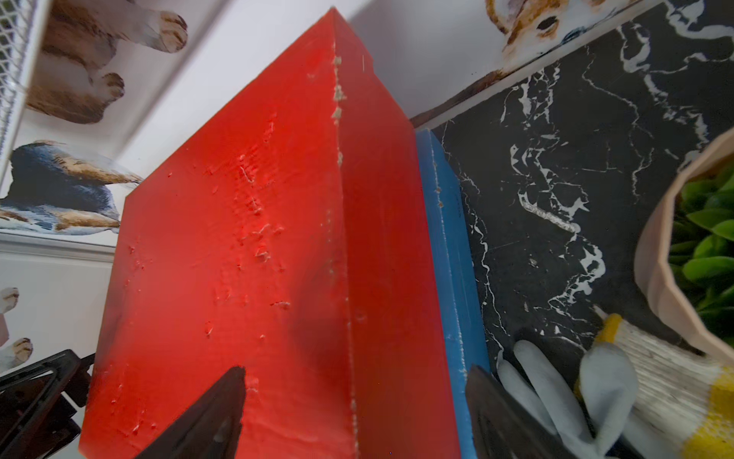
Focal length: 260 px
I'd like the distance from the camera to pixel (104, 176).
432 mm.
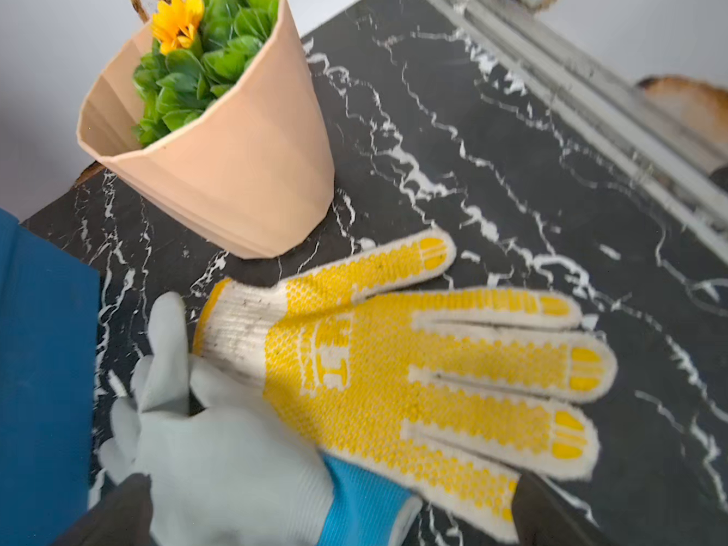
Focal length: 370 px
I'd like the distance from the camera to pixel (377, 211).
263 mm.
